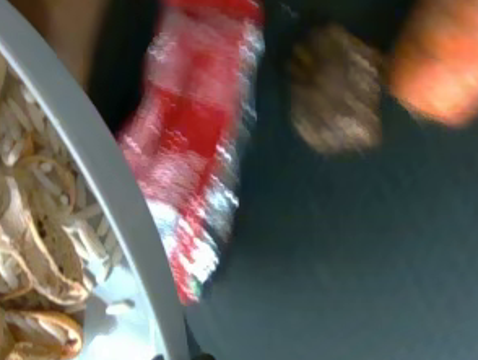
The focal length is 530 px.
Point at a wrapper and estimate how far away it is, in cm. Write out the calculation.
Position in the image: (184, 136)
Edges: (125, 127), (243, 151)
Size in pixels = √((243 − 125)² + (151 − 127)²) = 120 px
Actual size ≈ 5.0 cm
Distance = focal length × actual size ÷ size in pixels = 530 × 5.0 ÷ 120 = 22.1 cm
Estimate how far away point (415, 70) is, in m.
0.17
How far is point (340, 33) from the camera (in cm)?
20.1
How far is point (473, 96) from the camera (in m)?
0.17
